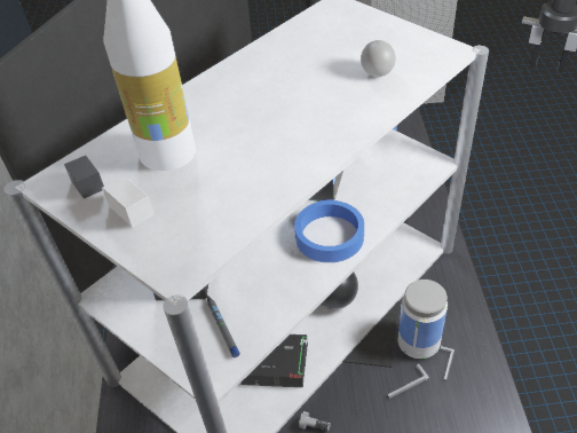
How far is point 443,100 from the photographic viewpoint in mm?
2750

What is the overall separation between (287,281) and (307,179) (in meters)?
0.19

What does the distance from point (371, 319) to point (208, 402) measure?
15.32 inches

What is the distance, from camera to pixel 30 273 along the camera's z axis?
150.0 centimetres

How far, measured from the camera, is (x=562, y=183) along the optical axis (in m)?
2.38

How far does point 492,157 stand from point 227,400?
1.86m

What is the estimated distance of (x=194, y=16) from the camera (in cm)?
108.9

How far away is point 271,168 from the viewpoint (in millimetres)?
704

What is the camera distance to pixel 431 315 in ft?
2.91

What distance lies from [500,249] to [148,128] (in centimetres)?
173.9

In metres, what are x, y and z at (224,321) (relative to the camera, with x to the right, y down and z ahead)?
(-0.076, 0.127, 0.801)

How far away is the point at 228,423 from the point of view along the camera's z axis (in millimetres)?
911

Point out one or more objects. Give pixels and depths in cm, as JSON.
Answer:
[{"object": "ball", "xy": [378, 58], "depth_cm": 78.0}, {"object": "box", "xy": [282, 364], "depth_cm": 93.7}, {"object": "bottle", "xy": [142, 57], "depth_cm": 61.8}, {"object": "pen", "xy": [222, 328], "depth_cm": 78.3}]

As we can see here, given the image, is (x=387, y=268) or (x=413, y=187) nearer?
(x=413, y=187)

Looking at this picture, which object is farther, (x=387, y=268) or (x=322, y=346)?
(x=387, y=268)

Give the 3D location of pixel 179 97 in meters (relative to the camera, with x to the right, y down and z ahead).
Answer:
(-0.106, -0.116, 0.669)

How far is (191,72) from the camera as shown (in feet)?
3.68
